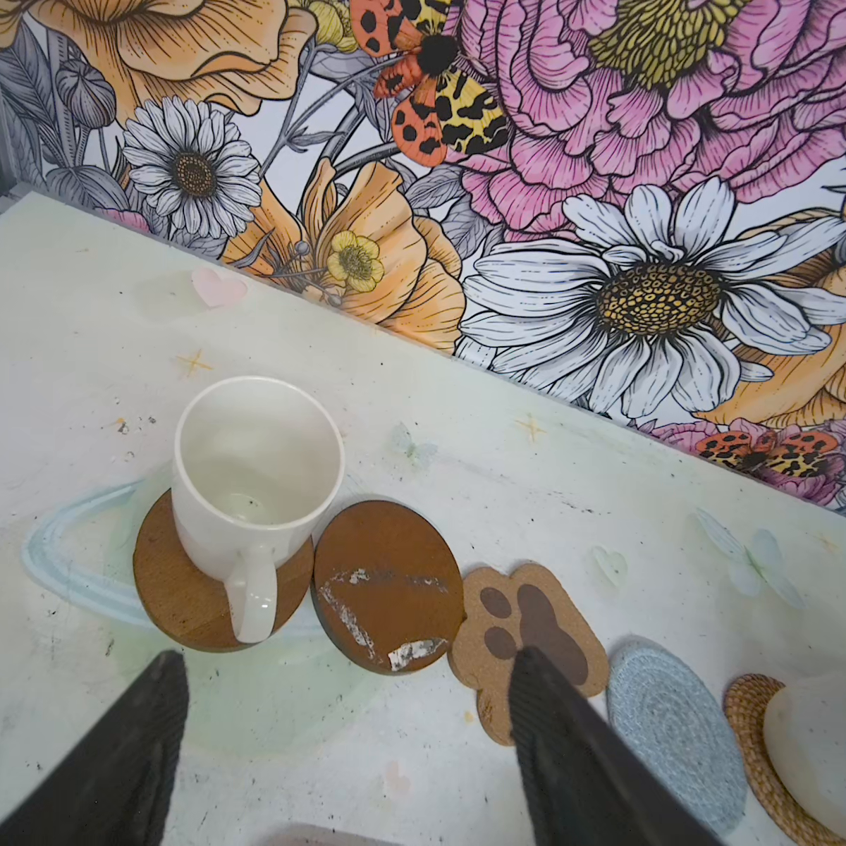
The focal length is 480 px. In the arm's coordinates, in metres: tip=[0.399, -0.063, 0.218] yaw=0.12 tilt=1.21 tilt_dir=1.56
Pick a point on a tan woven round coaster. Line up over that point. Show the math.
Tan woven round coaster: pixel (747, 726)
Spot straight below the gripper: (214, 791)
Gap right in the image ≈ 0.382 m
Gap up in the image ≈ 0.042 m
Image right, in the arm's axes = (cos(yaw), sin(yaw)) = (cos(0.12), sin(0.12)) = (0.993, 0.120)
Image up, in the arm's axes = (-sin(yaw), cos(yaw)) = (-0.120, 0.993)
Move = gap right × image right + gap up × image up = 0.382 × (0.993, 0.120) + 0.042 × (-0.120, 0.993) = (0.374, 0.088) m
New position = tip + move = (0.399, -0.063) + (0.374, 0.088) = (0.773, 0.025) m
Length of the move = √(0.374² + 0.088²) = 0.384 m
Already lined up (within 0.02 m)? 0.384 ≥ 0.02, so no
